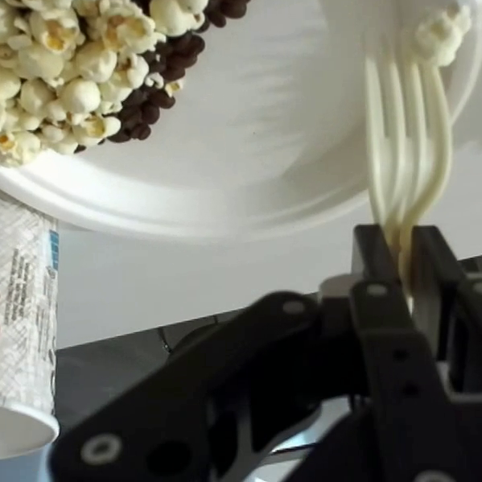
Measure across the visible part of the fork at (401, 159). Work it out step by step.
Real size ~ 2.3 cm
Endpoints: (368, 161), (451, 158)
Size in pixels = sqrt((451 - 368)**2 + (161 - 158)**2) = 83 px
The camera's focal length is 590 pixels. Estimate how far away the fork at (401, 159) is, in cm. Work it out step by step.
Distance from the camera = focal length * real size / size in pixels = 590 * 2.3 / 83 = 16.3 cm
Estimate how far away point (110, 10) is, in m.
0.196
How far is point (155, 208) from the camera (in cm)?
29.8
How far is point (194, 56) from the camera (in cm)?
23.1
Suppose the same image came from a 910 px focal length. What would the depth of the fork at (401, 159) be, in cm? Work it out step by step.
Distance from the camera = focal length * real size / size in pixels = 910 * 2.3 / 83 = 25.2 cm
